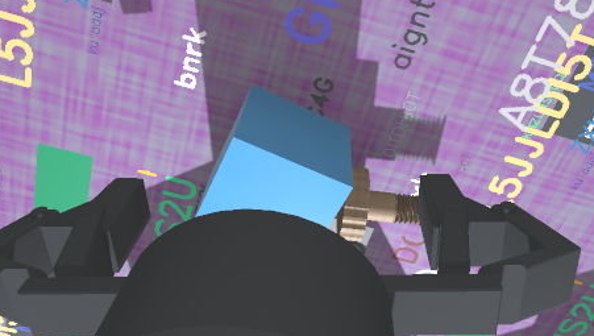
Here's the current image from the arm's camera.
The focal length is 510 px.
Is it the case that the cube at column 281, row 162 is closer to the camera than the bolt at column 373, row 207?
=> Yes
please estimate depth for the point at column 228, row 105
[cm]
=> ~20 cm
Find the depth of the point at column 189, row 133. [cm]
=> ~21 cm
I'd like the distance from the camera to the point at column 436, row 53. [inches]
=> ~7 in
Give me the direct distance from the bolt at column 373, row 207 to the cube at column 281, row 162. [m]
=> ~0.05 m
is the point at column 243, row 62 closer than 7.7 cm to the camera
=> No
